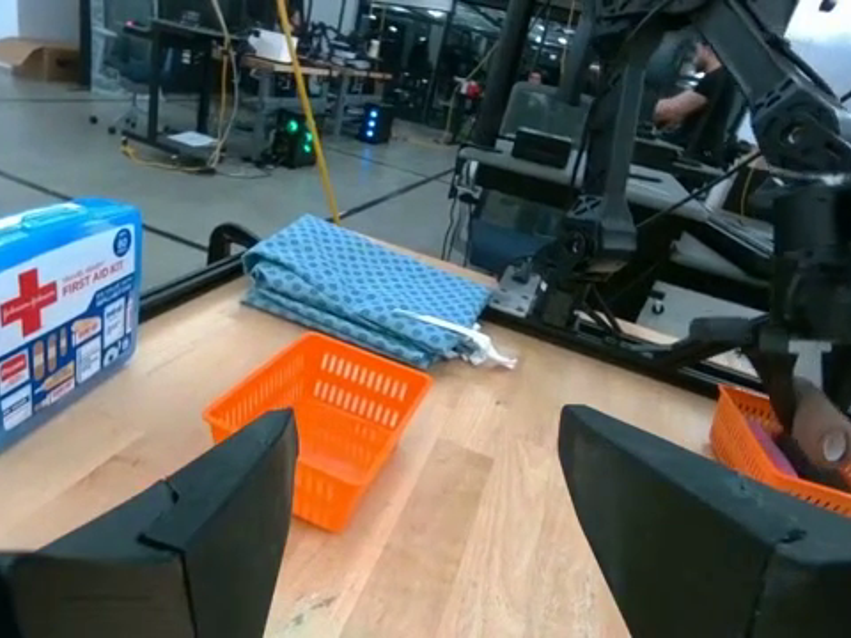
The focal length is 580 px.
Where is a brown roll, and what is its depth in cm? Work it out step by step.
Pixel: (823, 433)
Edges: (796, 443), (836, 406)
Size in pixels = sqrt((836 - 796)**2 + (443 - 406)**2) = 54 px
True size ~ 4.5 cm
Distance = focal length * true size / size in pixels = 580 * 4.5 / 54 = 48.3 cm
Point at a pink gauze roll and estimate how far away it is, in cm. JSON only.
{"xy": [765, 440], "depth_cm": 50.1}
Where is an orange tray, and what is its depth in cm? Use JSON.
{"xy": [355, 392], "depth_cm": 48.3}
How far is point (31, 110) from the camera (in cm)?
491.0
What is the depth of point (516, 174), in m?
1.096
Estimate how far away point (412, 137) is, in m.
6.115
